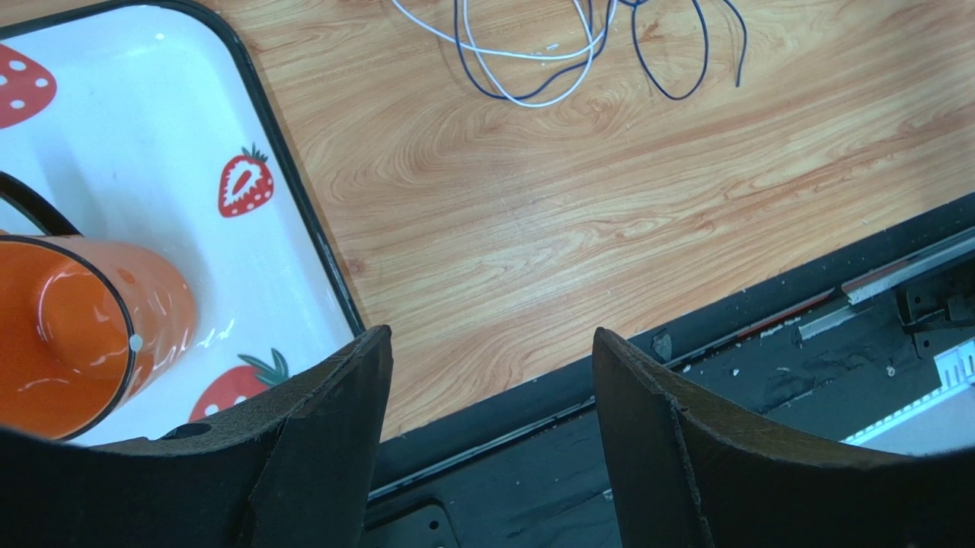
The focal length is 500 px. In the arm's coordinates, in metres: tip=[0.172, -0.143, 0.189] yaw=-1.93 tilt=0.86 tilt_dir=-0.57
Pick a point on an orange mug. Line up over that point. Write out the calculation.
Orange mug: at (72, 381)
Going straight down, the gripper lands at: (429, 295)
Gap right in the picture: about -0.193 m
Gap up in the picture: about -0.043 m
Picture right, in the arm's axes = (cos(yaw), sin(yaw)) = (cos(-1.93), sin(-1.93)) = (-0.352, -0.936)
Picture up, in the arm's axes = (-sin(yaw), cos(yaw)) = (0.936, -0.352)
Move = gap right * picture right + gap up * picture up = -0.193 * (-0.352, -0.936) + (-0.043) * (0.936, -0.352) = (0.028, 0.196) m
Goal = tip + move = (0.172, -0.143) + (0.028, 0.196) = (0.200, 0.053) m
Length of the move = sqrt(0.028^2 + 0.196^2) = 0.198 m
Lined up before moving (within 0.02 m)? 0.198 >= 0.02, so no
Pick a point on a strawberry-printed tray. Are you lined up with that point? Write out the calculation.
Strawberry-printed tray: at (143, 141)
Going straight down, the gripper lands at: (429, 295)
Gap right in the picture: about -0.163 m
Gap up in the picture: about 0.089 m
Picture right, in the arm's axes = (cos(yaw), sin(yaw)) = (cos(-1.93), sin(-1.93)) = (-0.352, -0.936)
Picture up, in the arm's axes = (-sin(yaw), cos(yaw)) = (0.936, -0.352)
Move = gap right * picture right + gap up * picture up = -0.163 * (-0.352, -0.936) + 0.089 * (0.936, -0.352) = (0.141, 0.121) m
Goal = tip + move = (0.172, -0.143) + (0.141, 0.121) = (0.313, -0.022) m
Length of the move = sqrt(0.141^2 + 0.121^2) = 0.186 m
Lined up (within 0.02 m)? 0.186 >= 0.02, so no
